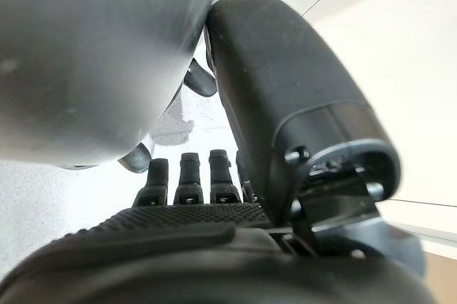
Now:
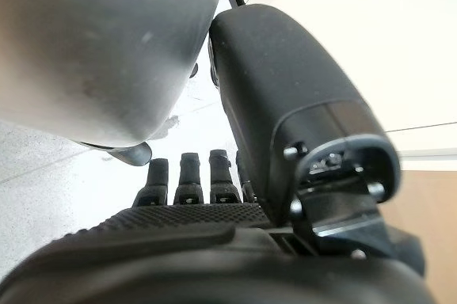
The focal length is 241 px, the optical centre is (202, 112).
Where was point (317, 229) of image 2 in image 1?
on the gripper
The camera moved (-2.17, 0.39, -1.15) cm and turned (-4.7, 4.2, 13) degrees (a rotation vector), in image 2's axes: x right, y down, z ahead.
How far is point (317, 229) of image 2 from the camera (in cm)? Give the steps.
Same point in image 1: it moves with the camera, so can't triangulate
Depth by eye ~ 5.0 cm
